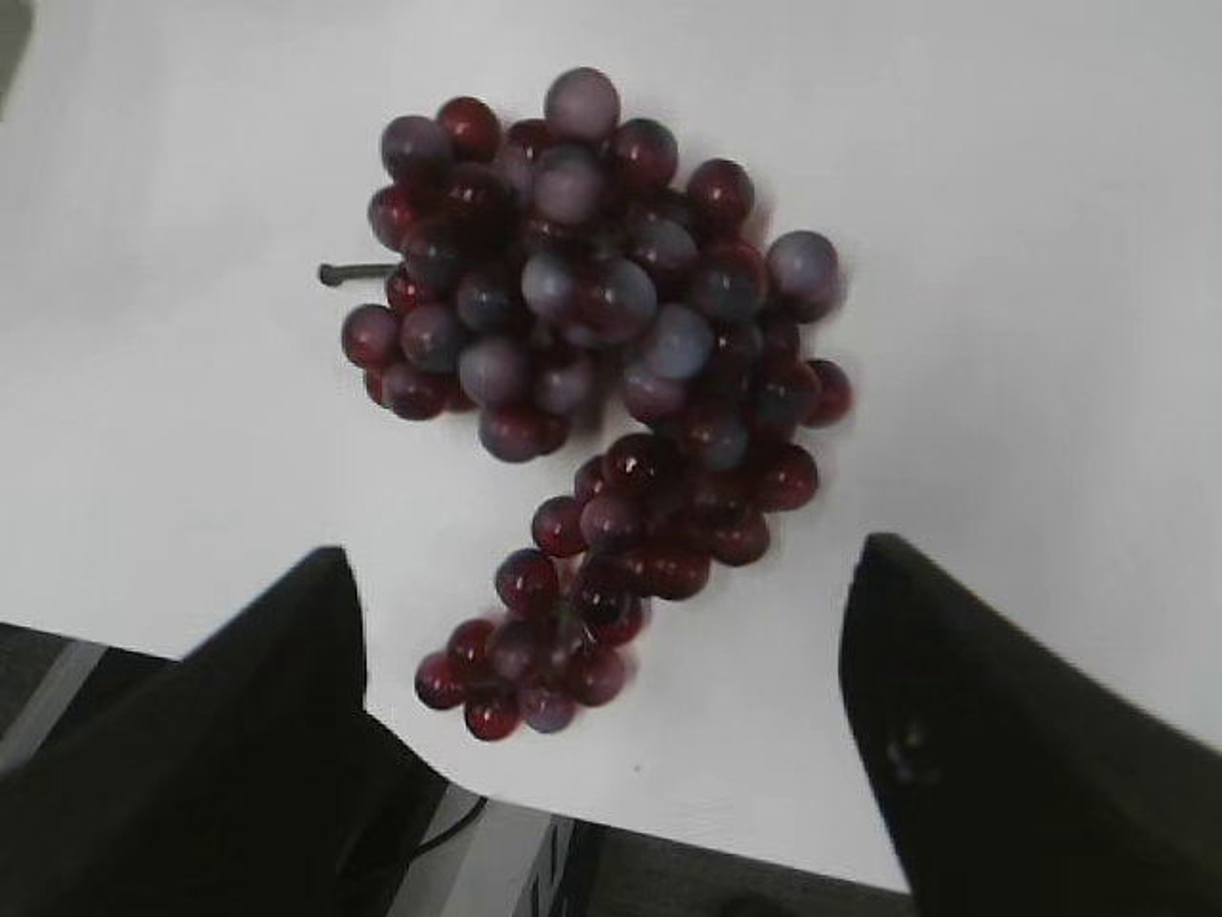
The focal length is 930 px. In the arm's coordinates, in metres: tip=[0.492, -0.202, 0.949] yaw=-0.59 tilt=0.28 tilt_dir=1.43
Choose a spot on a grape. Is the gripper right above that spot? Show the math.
Grape: pixel (594, 308)
Going straight down, the gripper lands at: (657, 436)
Offset right in the picture ≈ -0.014 m
Offset up in the picture ≈ 0.035 m
Picture right, in the arm's axes = (cos(yaw), sin(yaw)) = (cos(-0.59), sin(-0.59)) = (0.831, -0.556)
Picture up, in the arm's axes = (-sin(yaw), cos(yaw)) = (0.556, 0.831)
Move = offset right · picture right + offset up · picture up = -0.014 · (0.831, -0.556) + 0.035 · (0.556, 0.831) = (0.008, 0.037) m
Target = tip + move = (0.492, -0.202) + (0.008, 0.037) = (0.500, -0.165) m
Distance to move = √(0.008² + 0.037²) = 0.038 m
Lined up (within 0.02 m)? 0.038 ≥ 0.02, so no
